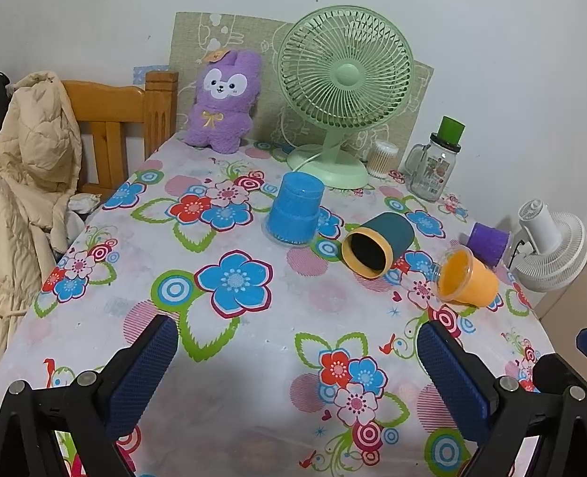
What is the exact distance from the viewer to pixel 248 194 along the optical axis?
457 mm

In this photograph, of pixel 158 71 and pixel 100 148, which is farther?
pixel 100 148

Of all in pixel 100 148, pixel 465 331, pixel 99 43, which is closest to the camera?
pixel 465 331

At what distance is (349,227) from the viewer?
1.449ft

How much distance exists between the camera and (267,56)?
0.54 meters

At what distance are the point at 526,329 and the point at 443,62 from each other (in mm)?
591

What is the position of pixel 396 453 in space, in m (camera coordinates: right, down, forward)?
(0.089, 0.185, 0.188)

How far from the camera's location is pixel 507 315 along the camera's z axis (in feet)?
1.15

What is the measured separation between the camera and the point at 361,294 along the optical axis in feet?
1.10

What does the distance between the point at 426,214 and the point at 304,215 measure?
31.7cm

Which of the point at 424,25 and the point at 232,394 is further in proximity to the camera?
the point at 424,25

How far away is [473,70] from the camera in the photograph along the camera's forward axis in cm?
52.5

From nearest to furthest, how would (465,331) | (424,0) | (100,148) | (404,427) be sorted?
1. (404,427)
2. (465,331)
3. (424,0)
4. (100,148)

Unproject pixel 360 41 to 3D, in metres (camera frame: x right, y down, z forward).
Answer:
(0.100, -0.294, 0.352)

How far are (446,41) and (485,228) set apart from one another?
1.454ft

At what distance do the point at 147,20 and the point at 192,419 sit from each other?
2.410 feet

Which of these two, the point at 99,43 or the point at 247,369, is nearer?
the point at 247,369

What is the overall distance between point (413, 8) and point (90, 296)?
2.527ft

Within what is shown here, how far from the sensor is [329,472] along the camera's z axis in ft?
0.56

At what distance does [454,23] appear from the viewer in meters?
0.46

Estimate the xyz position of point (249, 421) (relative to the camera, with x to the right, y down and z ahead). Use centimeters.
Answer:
(-3.5, 14.6, 19.7)

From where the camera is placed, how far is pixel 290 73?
0.40m

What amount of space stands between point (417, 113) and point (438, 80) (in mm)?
103
